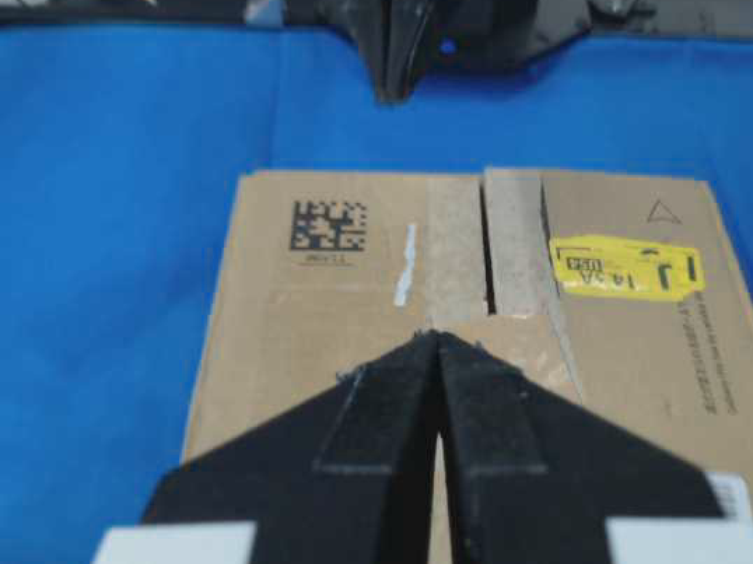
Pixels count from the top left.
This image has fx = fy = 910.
Operator: Okay, and how long is the yellow sticker at (608, 266)? A rough figure will do. Say it as you would aloud.
Robot: six centimetres
Operator: How far away does the yellow sticker at (608, 266) sit from the point where this was shot? A rough figure will do. Say it as you would aloud.
Robot: thirty-six centimetres
Operator: At what distance from the camera does the white barcode label at (732, 493) appear? A rough figure will do. Say it as you would aloud.
Robot: thirty centimetres
